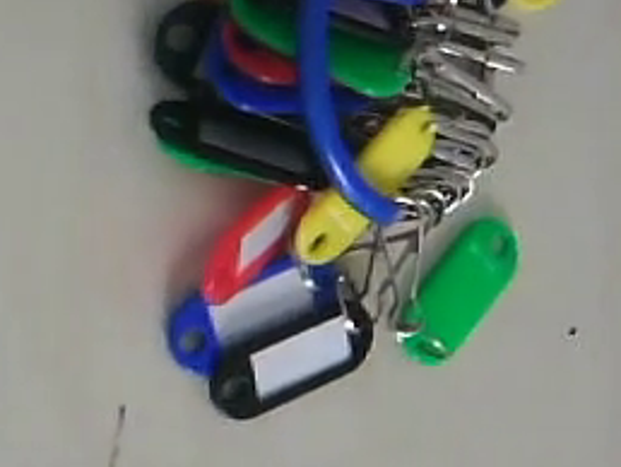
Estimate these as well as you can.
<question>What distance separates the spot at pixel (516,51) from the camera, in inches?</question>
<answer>approx. 13.4 inches</answer>
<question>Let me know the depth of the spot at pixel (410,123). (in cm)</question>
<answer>approx. 29.1 centimetres</answer>
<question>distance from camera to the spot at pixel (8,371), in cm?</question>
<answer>approx. 26.6 centimetres</answer>
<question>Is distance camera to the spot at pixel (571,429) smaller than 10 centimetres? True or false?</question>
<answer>false</answer>
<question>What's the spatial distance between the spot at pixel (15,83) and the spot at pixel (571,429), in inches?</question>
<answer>approx. 7.6 inches</answer>
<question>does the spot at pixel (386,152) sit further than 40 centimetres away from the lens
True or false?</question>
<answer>false</answer>
